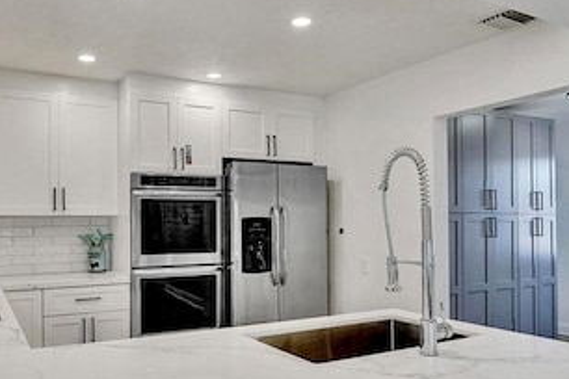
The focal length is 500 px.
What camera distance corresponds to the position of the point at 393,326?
2194 mm

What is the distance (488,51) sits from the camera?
127 inches

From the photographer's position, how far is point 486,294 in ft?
14.3

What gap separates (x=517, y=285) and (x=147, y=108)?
3.45m

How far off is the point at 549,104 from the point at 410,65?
1.84 metres

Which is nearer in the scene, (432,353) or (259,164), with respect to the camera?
(432,353)

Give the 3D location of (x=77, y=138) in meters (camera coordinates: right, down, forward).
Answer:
(-1.56, -0.38, 3.54)

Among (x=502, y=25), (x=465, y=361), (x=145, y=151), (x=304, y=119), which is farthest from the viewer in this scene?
(x=304, y=119)

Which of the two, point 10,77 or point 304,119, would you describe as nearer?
point 10,77

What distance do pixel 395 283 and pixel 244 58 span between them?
203 centimetres

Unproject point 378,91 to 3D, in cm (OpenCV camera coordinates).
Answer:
(65, -71, 393)

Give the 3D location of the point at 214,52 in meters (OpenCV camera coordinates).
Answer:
(-0.47, -0.86, 3.18)

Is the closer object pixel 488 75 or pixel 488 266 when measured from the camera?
pixel 488 75

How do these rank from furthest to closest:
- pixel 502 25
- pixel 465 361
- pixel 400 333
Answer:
pixel 502 25 > pixel 400 333 > pixel 465 361

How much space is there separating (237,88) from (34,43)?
5.19ft

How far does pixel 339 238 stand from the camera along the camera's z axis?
13.8 ft

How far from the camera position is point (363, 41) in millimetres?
3140

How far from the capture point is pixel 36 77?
340cm

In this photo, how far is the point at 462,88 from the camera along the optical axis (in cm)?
335

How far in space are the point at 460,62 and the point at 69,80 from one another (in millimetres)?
2656

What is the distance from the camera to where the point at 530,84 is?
3008 millimetres

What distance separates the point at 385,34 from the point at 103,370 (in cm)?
247

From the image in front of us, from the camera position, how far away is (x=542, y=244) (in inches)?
192
